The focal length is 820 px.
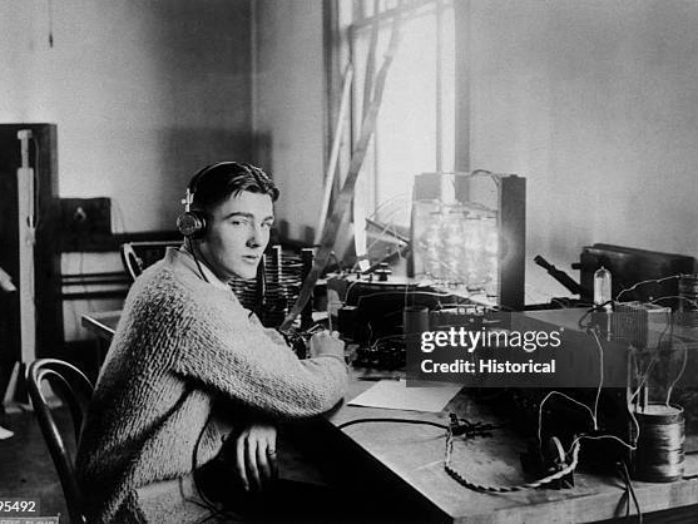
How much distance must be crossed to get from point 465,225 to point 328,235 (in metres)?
0.49

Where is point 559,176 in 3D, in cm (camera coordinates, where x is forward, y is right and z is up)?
(229, 59, 24)

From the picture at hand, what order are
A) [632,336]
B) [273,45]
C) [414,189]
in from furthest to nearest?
[273,45] > [414,189] > [632,336]

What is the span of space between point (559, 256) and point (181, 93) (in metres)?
3.08

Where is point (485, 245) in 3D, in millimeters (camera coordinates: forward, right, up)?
(2328, 388, 48)

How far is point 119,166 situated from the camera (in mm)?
4735

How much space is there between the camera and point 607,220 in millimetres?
2115

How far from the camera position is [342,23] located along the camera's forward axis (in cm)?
387

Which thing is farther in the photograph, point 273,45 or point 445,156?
point 273,45

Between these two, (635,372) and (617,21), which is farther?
(617,21)

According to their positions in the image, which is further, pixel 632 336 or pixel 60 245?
pixel 60 245

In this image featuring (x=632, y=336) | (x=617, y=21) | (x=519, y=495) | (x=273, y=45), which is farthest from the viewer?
(x=273, y=45)

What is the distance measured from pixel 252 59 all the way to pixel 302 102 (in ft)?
2.63

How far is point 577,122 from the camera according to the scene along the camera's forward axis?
2193 millimetres

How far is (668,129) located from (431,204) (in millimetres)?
885

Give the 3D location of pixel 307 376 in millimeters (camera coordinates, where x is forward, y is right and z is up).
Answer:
(1580, -80, -222)

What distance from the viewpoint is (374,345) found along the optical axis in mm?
2200

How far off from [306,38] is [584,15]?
2211mm

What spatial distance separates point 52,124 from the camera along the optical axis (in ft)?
14.3

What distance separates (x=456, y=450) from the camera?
4.74ft

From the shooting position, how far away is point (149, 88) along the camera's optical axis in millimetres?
4730

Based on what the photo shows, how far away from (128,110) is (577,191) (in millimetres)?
3204

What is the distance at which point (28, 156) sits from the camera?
4.33 metres
